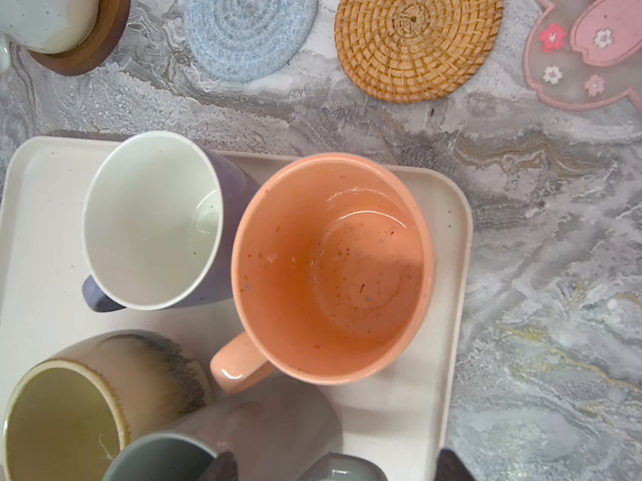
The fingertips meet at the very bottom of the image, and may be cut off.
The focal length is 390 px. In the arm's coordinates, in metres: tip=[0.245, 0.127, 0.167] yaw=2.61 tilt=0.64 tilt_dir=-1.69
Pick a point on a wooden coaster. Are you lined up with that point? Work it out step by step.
Wooden coaster: at (104, 6)
Where the gripper would land if lowered straight down: (399, 366)
Gap right in the image ≈ -0.234 m
Gap up in the image ≈ 0.265 m
Image right, in the arm's axes = (cos(yaw), sin(yaw)) = (cos(2.61), sin(2.61)) = (-0.862, 0.507)
Image up, in the arm's axes = (-sin(yaw), cos(yaw)) = (-0.507, -0.862)
Move = gap right * image right + gap up * image up = -0.234 * (-0.862, 0.507) + 0.265 * (-0.507, -0.862) = (0.067, -0.347) m
New position = tip + move = (0.245, 0.127) + (0.067, -0.347) = (0.312, -0.220) m
Length of the move = sqrt(0.067^2 + (-0.347)^2) = 0.353 m
Lined up (within 0.02 m)? 0.353 >= 0.02, so no
